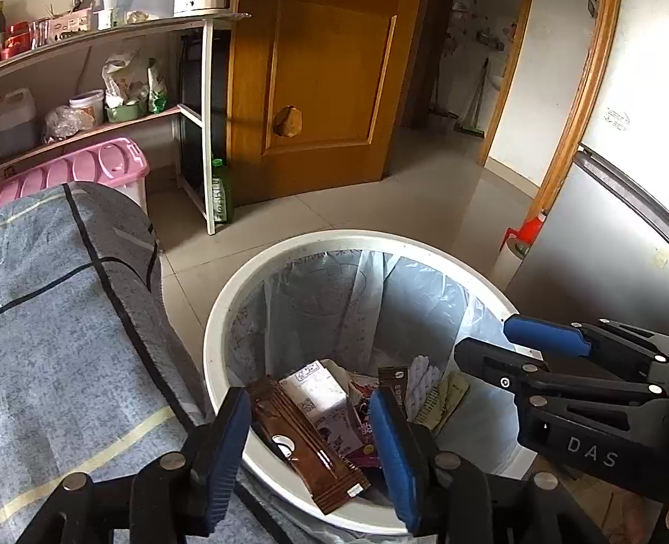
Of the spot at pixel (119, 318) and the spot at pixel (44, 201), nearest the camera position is the spot at pixel (119, 318).
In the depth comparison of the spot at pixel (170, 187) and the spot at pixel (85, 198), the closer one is the spot at pixel (85, 198).
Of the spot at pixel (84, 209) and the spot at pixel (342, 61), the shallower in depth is the spot at pixel (84, 209).
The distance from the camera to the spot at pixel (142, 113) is 92.9 centimeters.
